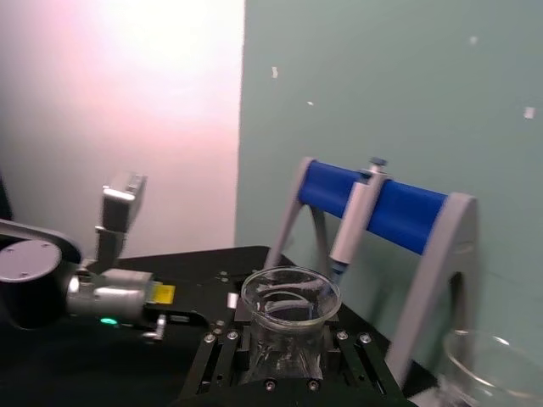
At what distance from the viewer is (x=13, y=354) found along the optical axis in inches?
17.26

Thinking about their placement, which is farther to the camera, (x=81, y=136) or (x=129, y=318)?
(x=81, y=136)

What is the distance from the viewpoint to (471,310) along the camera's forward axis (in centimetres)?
38.0

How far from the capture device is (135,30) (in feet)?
2.89

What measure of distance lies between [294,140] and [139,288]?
0.52 m

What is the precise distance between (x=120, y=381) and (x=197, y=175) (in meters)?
0.71

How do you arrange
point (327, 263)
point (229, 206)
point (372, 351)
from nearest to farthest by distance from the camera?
1. point (372, 351)
2. point (327, 263)
3. point (229, 206)

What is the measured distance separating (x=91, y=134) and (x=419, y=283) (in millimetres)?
903

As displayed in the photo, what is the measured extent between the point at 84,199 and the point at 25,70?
1.159ft

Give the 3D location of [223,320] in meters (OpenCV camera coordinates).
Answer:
(-0.048, 0.124, 0.351)

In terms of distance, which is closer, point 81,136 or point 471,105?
point 471,105

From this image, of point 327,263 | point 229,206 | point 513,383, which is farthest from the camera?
point 229,206

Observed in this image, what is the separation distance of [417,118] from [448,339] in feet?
0.96

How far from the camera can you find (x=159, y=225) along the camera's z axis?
1050 millimetres

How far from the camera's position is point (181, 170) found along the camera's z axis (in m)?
1.03

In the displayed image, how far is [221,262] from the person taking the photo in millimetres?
764

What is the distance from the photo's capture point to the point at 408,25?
1.567 ft

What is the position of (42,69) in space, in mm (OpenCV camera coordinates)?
(-571, -340, 834)

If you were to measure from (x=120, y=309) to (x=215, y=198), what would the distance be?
0.76 metres

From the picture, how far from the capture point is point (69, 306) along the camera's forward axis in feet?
1.11

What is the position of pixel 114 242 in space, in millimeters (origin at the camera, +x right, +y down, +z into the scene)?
(-138, 34, 297)

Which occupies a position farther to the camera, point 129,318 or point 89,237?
point 89,237

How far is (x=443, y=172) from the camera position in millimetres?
441
